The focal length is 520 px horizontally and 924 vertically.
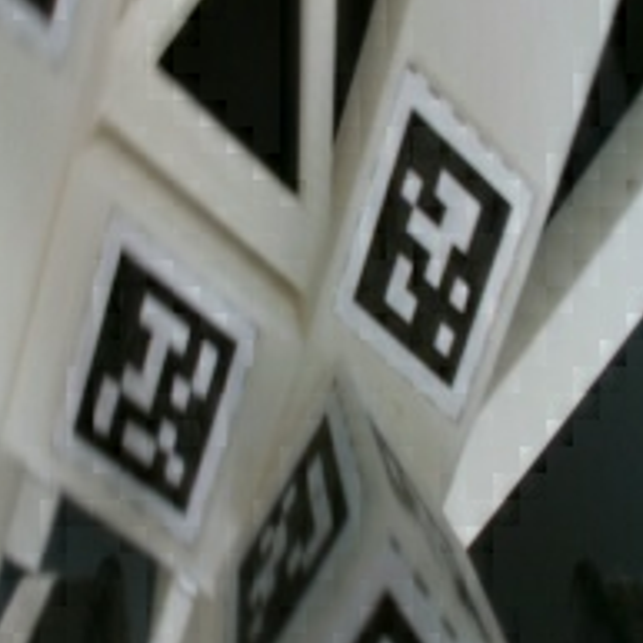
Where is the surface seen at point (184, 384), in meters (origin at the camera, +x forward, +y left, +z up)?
(0.087, 0.023, -0.006)

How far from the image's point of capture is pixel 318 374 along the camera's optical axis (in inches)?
3.54

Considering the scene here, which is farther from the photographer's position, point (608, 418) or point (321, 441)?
point (608, 418)

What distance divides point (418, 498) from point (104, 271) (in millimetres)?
53

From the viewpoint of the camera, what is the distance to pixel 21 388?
8.4cm

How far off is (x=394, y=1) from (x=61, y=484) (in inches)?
2.84

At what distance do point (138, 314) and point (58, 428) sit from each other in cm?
1.7

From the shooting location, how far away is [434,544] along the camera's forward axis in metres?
0.069

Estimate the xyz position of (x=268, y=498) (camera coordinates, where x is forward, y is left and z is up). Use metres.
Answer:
(0.086, 0.009, -0.016)

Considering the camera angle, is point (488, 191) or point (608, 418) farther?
point (608, 418)

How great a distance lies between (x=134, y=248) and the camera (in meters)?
0.083

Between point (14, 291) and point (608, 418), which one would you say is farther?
point (608, 418)

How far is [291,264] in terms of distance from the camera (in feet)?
0.304

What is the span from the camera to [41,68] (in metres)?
0.077

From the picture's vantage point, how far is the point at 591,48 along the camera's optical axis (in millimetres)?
88

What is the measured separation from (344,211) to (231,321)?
0.070 feet

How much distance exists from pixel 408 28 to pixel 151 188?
0.043 m

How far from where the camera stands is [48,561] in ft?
0.637

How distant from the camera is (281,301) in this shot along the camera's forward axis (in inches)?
3.53

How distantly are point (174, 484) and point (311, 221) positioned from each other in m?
0.035

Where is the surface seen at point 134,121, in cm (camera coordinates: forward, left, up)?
(8.3, 2.9, 1.8)
